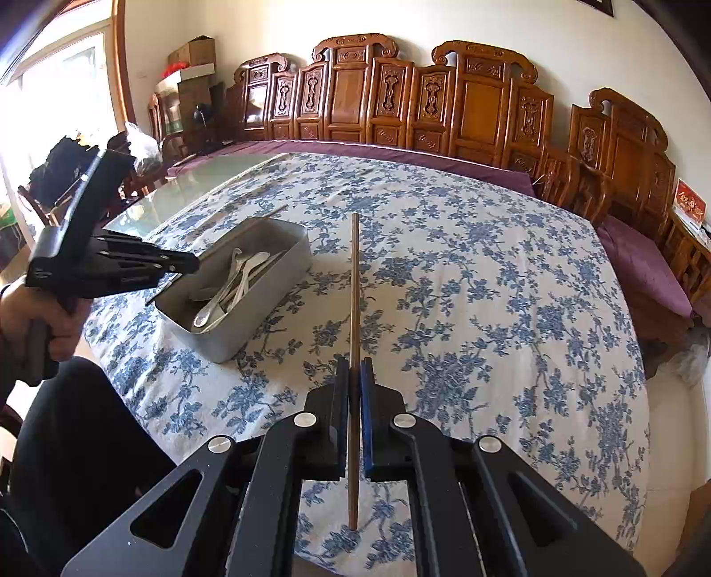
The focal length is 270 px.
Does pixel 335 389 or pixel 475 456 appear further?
pixel 335 389

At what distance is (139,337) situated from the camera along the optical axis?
0.297 m

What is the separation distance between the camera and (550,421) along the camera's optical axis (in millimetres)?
209

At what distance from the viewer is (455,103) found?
3.271 ft

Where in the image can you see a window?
(58, 84)

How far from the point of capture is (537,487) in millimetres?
45

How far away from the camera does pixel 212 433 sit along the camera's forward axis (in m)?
0.218

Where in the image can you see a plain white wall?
[444, 22]

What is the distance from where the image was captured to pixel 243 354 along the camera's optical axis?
0.284 metres

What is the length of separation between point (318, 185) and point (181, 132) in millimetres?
1614

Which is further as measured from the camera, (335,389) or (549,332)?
(549,332)

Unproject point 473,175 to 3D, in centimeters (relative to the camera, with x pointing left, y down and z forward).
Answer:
(-48.5, -50.1, 95.2)

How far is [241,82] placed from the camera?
138.9 cm

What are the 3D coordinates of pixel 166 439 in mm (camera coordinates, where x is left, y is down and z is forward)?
(193, 145, 206)

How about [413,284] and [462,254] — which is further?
[462,254]

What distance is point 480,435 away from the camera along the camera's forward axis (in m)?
0.212

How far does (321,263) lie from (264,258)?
3.26 inches

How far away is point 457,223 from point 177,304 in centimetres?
47.4

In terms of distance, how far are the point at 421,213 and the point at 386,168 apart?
26.1cm
